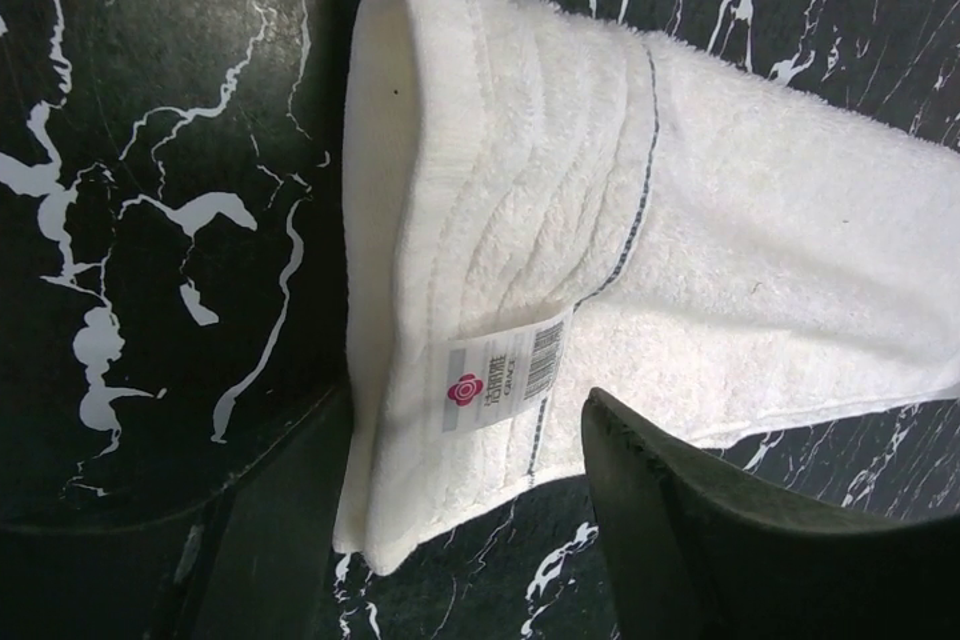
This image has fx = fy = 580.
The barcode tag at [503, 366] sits 13 millimetres from the gripper's fingertips.
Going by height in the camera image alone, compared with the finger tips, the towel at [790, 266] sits higher.
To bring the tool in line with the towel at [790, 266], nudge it right.
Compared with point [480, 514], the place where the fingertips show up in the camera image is higher.
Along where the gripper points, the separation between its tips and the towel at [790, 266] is 80 millimetres.
